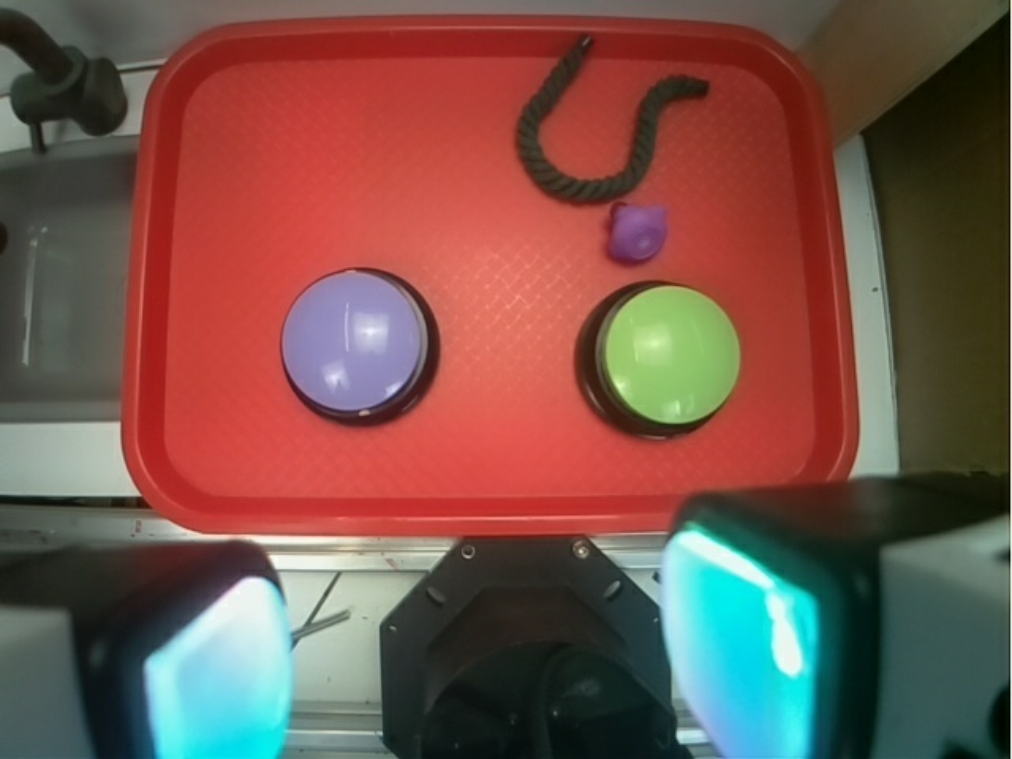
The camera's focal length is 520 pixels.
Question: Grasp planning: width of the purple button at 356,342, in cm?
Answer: I'd put it at 8 centimeters.

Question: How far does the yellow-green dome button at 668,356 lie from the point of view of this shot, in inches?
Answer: 10 inches from the camera.

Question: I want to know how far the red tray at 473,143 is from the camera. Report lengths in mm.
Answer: Approximately 307 millimeters.

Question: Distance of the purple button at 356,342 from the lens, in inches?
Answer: It's 11 inches away.

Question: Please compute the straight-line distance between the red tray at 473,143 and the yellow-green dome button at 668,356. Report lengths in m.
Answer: About 0.17 meters, straight-line.

